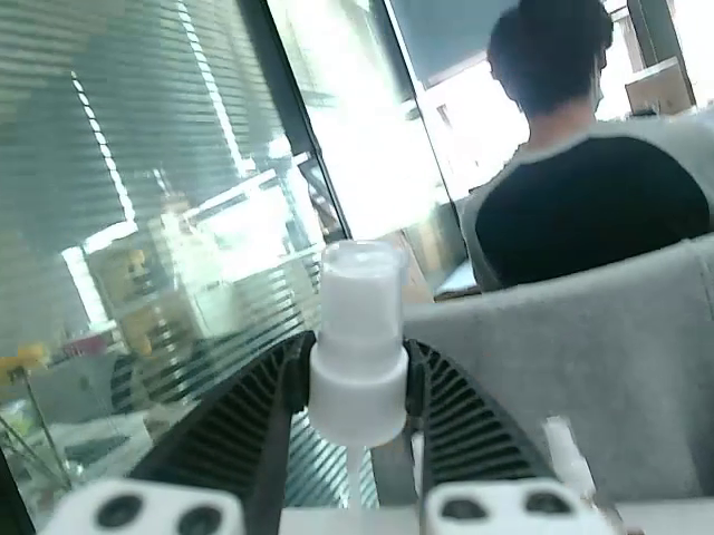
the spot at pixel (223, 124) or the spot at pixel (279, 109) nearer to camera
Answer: spot at pixel (223, 124)
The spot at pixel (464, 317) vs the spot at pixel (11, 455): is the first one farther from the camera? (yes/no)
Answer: No.
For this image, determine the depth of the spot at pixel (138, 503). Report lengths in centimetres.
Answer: 7.2
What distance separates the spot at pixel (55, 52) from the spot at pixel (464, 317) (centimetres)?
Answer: 89.1
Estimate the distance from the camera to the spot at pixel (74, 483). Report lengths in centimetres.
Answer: 73.5
